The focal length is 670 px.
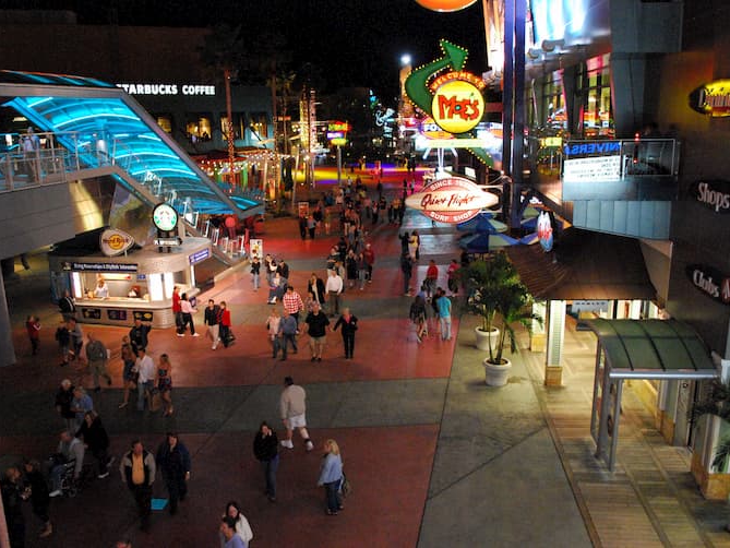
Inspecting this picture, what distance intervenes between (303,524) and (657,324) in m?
6.78

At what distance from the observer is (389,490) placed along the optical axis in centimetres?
1059

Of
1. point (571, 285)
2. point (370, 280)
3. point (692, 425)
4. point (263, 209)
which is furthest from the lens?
point (263, 209)

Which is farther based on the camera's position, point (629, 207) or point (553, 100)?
point (553, 100)

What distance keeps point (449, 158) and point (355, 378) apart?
66134mm

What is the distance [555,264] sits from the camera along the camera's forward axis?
14.7 metres

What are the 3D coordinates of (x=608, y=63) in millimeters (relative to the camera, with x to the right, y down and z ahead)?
(4678, -4040, 12911)

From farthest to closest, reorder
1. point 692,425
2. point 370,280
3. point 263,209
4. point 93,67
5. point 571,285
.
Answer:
point 93,67 > point 263,209 > point 370,280 > point 571,285 > point 692,425

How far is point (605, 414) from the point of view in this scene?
11227 mm

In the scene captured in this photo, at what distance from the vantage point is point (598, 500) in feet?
33.7

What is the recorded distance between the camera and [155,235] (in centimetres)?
2219

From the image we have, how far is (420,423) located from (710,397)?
5184 mm

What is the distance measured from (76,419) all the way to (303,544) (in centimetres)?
570

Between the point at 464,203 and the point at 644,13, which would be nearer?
the point at 644,13

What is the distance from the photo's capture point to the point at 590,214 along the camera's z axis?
11.9m

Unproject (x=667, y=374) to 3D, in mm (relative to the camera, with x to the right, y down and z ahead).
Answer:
(4714, 1575, 10489)

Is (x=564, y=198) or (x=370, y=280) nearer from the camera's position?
(x=564, y=198)

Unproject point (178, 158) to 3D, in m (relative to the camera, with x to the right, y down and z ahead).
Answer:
(-7.19, -4.44, 25.58)

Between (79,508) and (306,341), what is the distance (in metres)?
8.89

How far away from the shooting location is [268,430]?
33.5 feet

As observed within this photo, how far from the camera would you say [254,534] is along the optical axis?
9.56m

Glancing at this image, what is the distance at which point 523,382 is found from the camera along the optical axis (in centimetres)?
1502

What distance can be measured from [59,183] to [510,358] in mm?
12462
